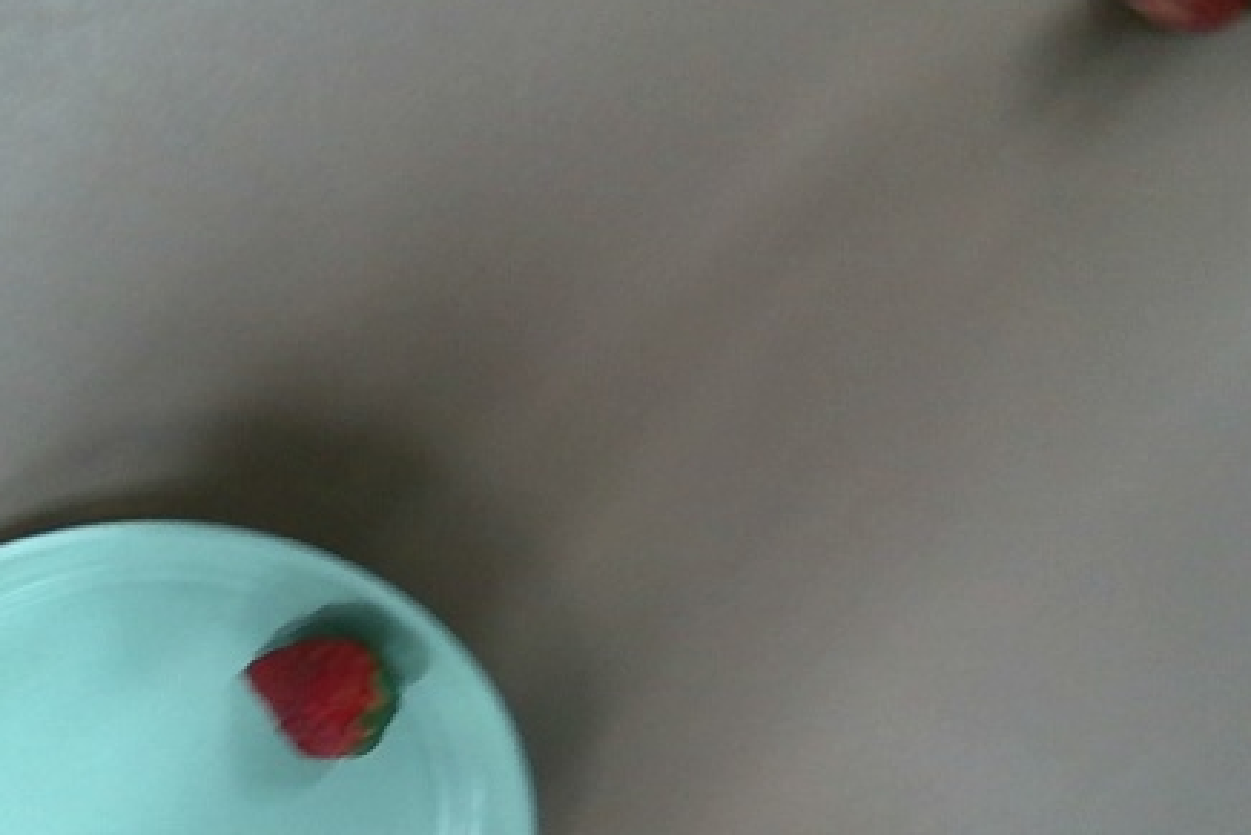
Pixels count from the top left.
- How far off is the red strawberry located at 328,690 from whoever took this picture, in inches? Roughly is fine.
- About 11in.
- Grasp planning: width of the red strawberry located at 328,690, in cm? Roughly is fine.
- About 3cm.
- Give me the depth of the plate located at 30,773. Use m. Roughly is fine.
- About 0.28m.
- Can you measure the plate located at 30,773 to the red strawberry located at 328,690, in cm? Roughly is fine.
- About 8cm.
